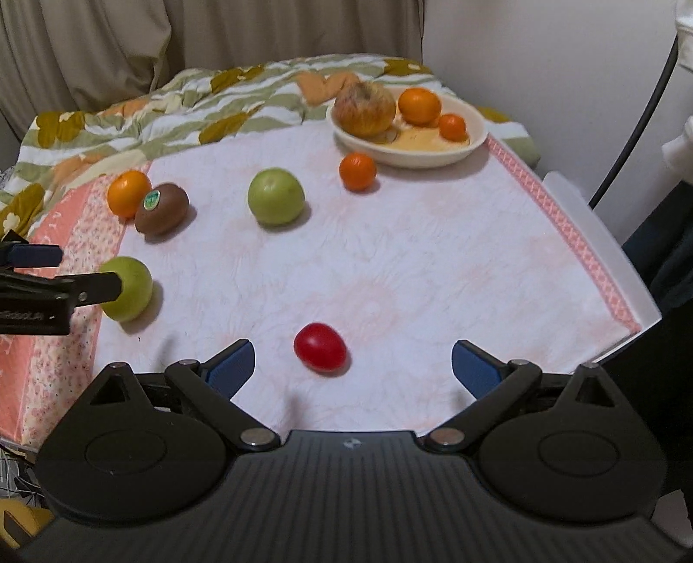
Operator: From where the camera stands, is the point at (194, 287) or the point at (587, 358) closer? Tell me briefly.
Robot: Closer: the point at (587, 358)
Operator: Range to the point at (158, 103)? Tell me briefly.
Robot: 90.2 cm, roughly.
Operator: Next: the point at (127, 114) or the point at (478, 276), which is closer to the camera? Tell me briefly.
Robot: The point at (478, 276) is in front.
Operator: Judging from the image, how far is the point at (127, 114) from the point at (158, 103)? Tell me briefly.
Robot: approx 12.4 cm
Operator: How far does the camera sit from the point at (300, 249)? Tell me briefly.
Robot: It's 27.7 cm away.
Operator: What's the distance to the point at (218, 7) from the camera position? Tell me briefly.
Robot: It's about 95.6 cm away.
